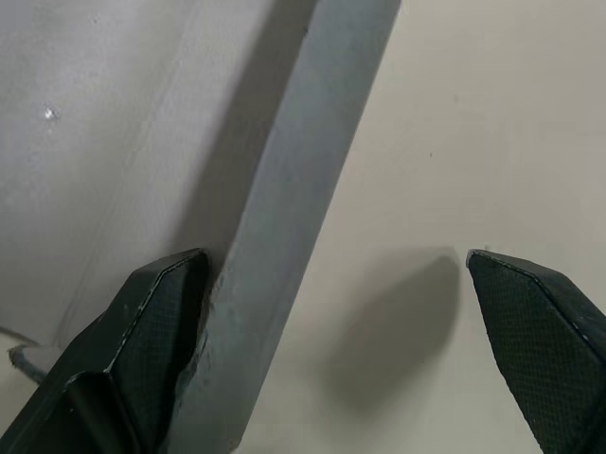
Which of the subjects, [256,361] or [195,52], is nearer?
[256,361]

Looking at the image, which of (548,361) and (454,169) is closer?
(548,361)

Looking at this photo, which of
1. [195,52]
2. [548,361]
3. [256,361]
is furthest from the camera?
[195,52]

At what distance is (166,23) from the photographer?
11.7 centimetres

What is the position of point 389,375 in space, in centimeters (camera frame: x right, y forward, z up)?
(2.3, 9.9, -3.9)

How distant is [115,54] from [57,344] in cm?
8.7

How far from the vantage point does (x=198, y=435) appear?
0.245 feet

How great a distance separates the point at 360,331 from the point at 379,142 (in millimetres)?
55

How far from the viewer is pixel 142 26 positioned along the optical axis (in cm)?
11.7

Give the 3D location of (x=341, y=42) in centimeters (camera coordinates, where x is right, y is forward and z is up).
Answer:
(1.1, 10.7, 5.4)

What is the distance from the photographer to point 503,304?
0.083m

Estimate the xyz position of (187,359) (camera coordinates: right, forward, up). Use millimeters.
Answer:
(-24, 78, -28)

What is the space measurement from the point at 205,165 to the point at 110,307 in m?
0.053

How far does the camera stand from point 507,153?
0.365 ft

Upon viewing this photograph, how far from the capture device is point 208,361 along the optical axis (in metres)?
0.077

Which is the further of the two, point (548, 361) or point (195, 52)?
point (195, 52)

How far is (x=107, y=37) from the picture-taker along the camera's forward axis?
0.116 metres

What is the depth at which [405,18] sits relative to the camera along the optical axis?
114 millimetres

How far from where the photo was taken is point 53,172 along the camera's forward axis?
0.349 ft

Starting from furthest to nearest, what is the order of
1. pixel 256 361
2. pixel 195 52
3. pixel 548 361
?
pixel 195 52 > pixel 256 361 > pixel 548 361

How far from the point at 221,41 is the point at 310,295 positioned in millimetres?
83

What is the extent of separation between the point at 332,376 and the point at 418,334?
0.026 m

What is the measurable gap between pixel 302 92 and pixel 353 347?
7.1cm
